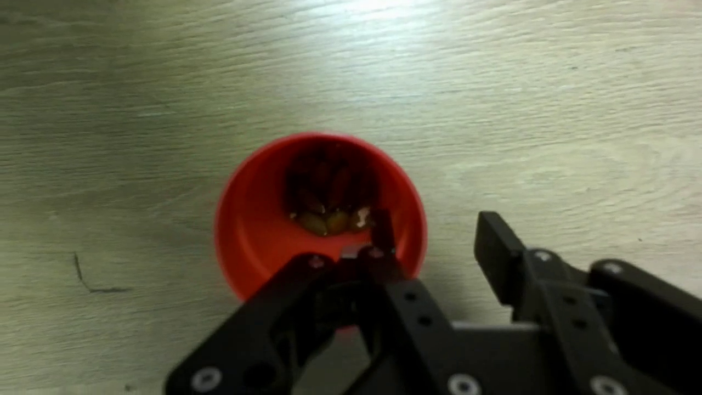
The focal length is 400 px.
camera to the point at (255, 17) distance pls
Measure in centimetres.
Approx. 22.1 centimetres.
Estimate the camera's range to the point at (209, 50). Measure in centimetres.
Approx. 22.4 centimetres.
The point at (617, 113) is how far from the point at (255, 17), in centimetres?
Approx. 21.7 centimetres.
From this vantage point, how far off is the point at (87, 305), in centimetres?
Approx. 25.2 centimetres.
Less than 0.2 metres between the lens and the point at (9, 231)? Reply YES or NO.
NO.
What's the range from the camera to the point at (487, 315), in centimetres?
Approx. 26.4 centimetres.
